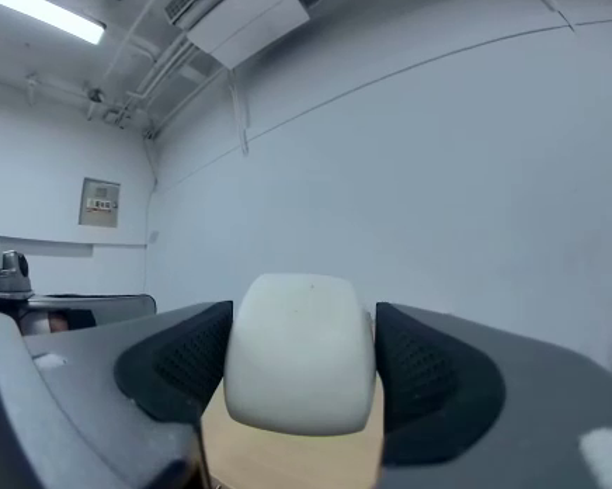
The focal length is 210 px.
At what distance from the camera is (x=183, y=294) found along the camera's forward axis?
191.3 cm

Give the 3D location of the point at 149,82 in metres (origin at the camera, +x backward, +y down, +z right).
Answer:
(-1.406, -1.506, -1.563)

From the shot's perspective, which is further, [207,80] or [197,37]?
[207,80]

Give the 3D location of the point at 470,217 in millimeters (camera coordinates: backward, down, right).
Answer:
(-813, -97, 745)

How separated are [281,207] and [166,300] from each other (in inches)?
67.34

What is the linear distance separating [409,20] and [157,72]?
2173 millimetres

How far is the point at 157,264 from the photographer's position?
220.2cm

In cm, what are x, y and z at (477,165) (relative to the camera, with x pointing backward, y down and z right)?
(-77.3, -33.5, 80.1)

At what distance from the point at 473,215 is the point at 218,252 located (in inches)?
66.17

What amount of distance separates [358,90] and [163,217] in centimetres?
230.8

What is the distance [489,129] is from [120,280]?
3.288 m

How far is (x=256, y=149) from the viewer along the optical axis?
1.431 m

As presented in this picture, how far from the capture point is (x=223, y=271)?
1602 mm

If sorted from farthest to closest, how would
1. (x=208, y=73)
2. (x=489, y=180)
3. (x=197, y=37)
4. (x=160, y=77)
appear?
1. (x=208, y=73)
2. (x=160, y=77)
3. (x=197, y=37)
4. (x=489, y=180)

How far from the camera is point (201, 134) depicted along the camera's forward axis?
1783mm

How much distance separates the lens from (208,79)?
1564 millimetres

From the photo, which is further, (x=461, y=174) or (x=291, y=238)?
(x=291, y=238)

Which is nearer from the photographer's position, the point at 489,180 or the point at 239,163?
the point at 489,180

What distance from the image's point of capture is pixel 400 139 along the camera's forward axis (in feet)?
3.102

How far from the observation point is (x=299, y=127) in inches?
49.07

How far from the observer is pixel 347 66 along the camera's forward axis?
1060 millimetres

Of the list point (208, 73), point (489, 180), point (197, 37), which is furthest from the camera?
point (208, 73)

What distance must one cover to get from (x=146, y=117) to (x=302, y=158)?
2225 mm
